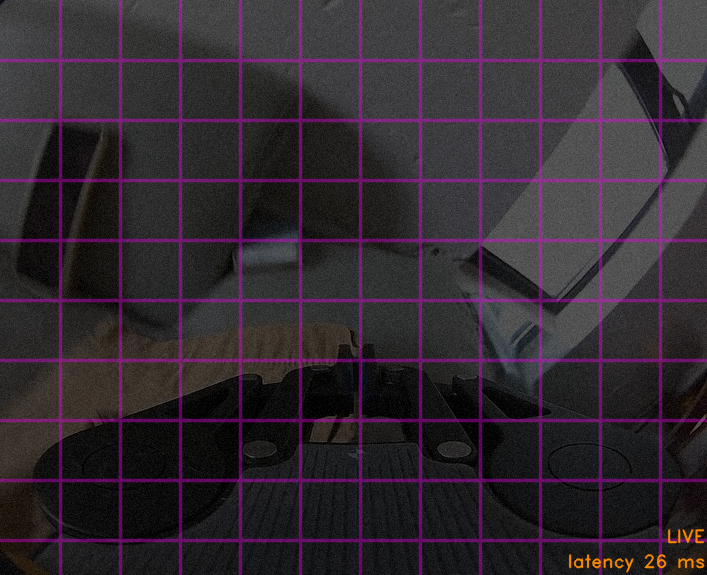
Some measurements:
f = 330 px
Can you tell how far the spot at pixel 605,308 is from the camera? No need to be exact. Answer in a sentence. The depth is 667 mm.
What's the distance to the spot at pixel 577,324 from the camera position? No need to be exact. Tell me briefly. Roughly 728 mm from the viewpoint.
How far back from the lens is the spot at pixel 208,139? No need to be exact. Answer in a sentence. That's 247 mm.
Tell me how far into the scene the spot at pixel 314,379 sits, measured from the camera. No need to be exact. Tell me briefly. About 92 mm from the camera.
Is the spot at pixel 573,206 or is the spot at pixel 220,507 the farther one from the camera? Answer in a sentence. The spot at pixel 573,206, it's more distant.
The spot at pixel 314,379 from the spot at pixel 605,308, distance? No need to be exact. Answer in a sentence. My estimate is 853 mm.
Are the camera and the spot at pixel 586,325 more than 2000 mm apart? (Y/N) N
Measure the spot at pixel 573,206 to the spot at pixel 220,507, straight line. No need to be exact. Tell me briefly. Somewhere around 765 mm.
